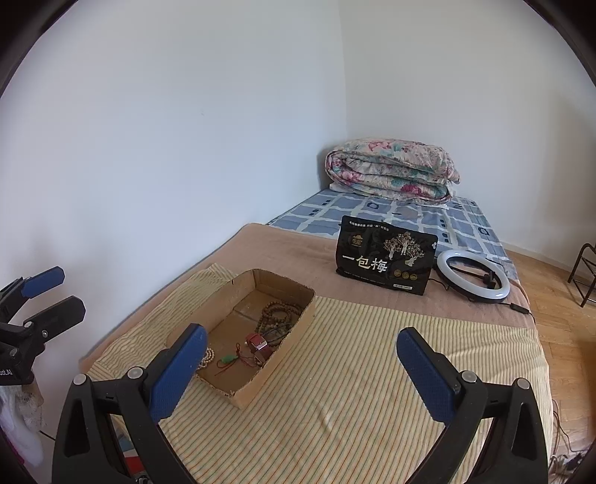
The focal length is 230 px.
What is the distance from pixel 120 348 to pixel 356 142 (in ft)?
4.328

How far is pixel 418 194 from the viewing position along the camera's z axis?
106.5cm

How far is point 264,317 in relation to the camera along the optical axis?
1.455 feet

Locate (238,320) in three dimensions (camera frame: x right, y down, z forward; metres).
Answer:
(-0.124, 0.127, 0.447)

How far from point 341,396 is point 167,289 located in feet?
1.633

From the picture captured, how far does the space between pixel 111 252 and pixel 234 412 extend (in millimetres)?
438

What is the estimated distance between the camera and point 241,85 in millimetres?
592

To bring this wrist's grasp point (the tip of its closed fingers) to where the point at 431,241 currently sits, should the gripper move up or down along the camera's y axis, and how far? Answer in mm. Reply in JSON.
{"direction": "up", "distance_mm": 74}

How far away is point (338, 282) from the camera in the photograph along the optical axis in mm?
550

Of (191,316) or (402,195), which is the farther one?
(402,195)

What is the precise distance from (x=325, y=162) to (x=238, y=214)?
0.651m

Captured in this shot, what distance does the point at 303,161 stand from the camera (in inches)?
42.45

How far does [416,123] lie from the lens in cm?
122.8

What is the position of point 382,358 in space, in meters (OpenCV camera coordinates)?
(0.147, 0.176, 0.357)

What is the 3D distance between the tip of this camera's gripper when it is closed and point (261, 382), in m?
0.253

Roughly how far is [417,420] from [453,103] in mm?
1734

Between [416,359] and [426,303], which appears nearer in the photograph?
[416,359]

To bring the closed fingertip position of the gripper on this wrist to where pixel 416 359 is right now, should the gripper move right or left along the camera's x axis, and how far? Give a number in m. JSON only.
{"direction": "right", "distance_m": 0.050}

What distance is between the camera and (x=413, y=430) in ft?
0.771

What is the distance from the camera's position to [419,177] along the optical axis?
1.019m

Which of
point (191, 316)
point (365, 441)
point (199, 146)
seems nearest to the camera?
point (365, 441)

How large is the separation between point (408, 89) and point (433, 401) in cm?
175.4

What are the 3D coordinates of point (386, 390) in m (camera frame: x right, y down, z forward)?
(0.139, 0.211, 0.302)

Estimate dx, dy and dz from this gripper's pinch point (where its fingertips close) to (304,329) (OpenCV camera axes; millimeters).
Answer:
(8, 97, 287)

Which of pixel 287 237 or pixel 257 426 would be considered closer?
pixel 257 426

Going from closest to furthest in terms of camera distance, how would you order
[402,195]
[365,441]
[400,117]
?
[365,441], [402,195], [400,117]

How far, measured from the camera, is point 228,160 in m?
0.665
